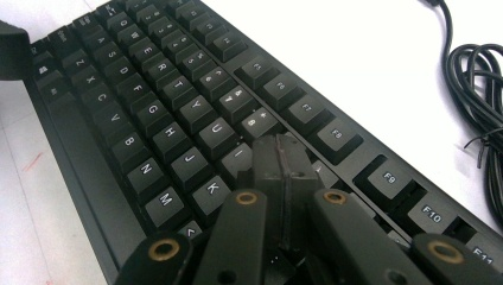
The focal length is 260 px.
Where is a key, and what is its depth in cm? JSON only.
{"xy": [191, 169], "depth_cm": 11.6}
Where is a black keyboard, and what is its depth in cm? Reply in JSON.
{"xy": [159, 92], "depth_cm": 14.4}
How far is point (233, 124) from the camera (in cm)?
12.9
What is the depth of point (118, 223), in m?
0.11
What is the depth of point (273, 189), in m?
0.07
